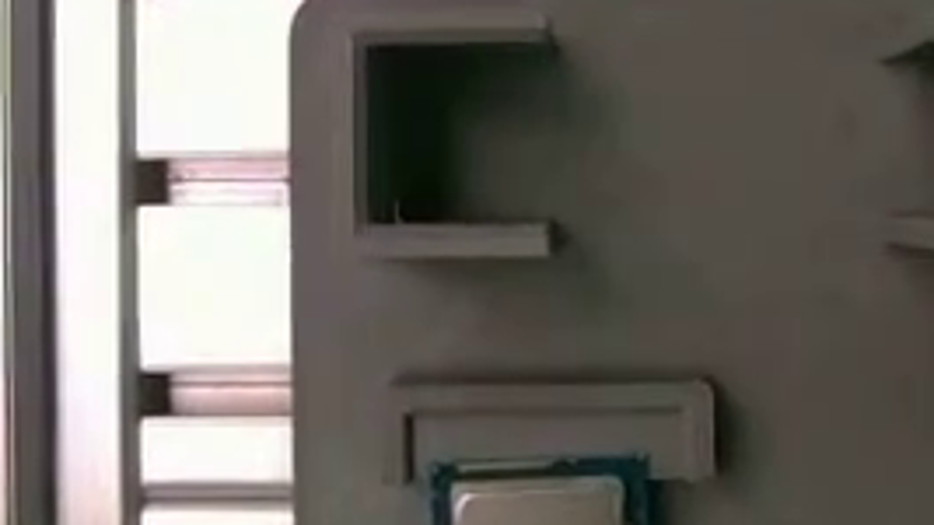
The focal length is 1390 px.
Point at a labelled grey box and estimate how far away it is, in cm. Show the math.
Position in the image: (449, 414)
Opposite edges: (396, 430), (714, 427)
Apparent size = sqrt((714 - 396)^2 + (430 - 427)^2) = 318 px
Actual size ≈ 5.6 cm
Depth = focal length * actual size / apparent size = 1390 * 5.6 / 318 = 24.5 cm
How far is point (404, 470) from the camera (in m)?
0.24
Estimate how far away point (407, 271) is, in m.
0.25
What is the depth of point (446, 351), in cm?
25.4
